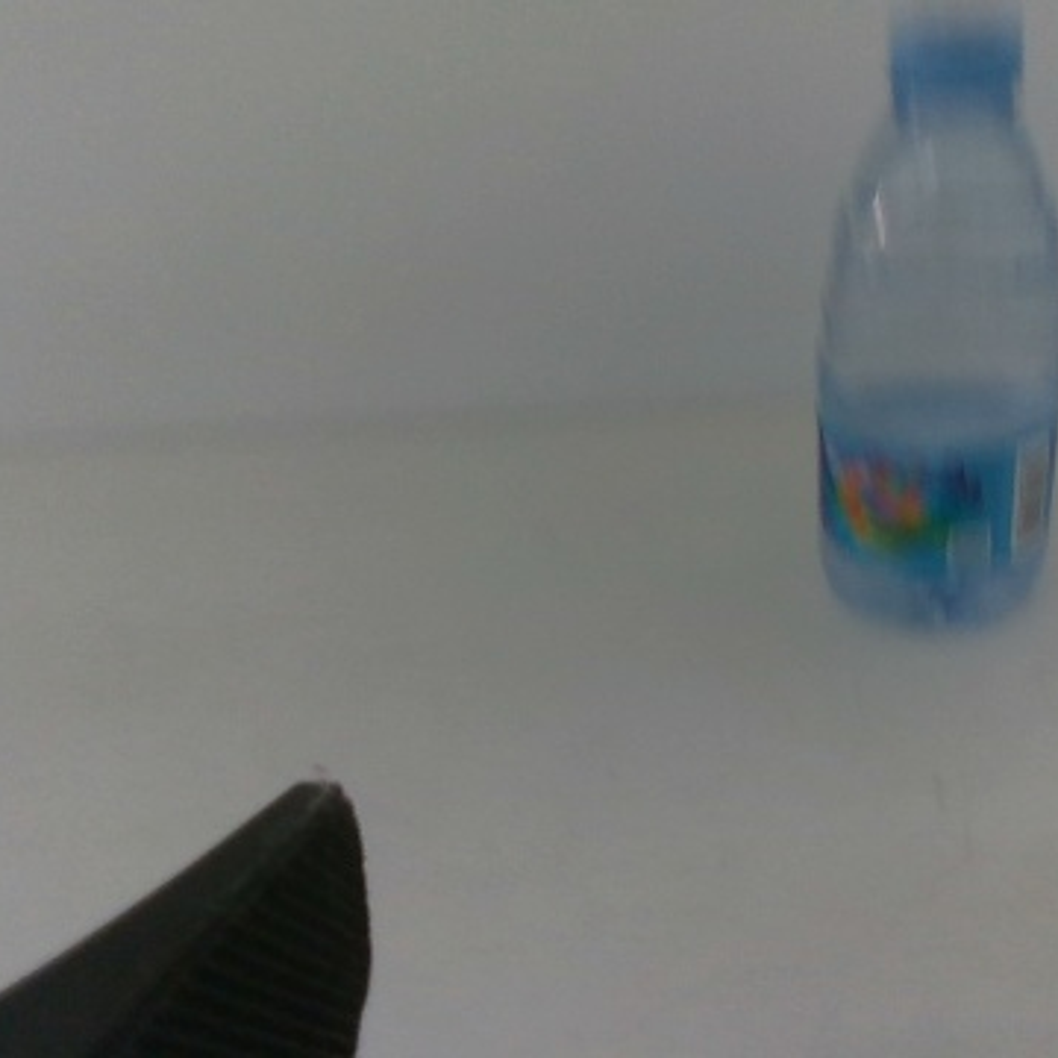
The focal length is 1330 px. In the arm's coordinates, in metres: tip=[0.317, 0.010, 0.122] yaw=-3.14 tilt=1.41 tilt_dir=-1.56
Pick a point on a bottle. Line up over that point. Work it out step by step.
Bottle: at (941, 439)
Going straight down, the gripper lands: below the image
Offset right in the image ≈ 0.052 m
Offset up in the image ≈ 0.221 m
Image right, in the arm's axes = (cos(yaw), sin(yaw)) = (cos(-3.14), sin(-3.14)) = (-1.000, -0.002)
Image up, in the arm's axes = (-sin(yaw), cos(yaw)) = (0.002, -1.000)
Move = offset right · image right + offset up · image up = 0.052 · (-1.000, -0.002) + 0.221 · (0.002, -1.000) = (-0.052, -0.221) m
Target = tip + move = (0.317, 0.010) + (-0.052, -0.221) = (0.265, -0.211) m
Length of the move = √((-0.052)² + (-0.221)²) = 0.227 m
Already lined up (within 0.02 m)? 0.227 ≥ 0.02, so no
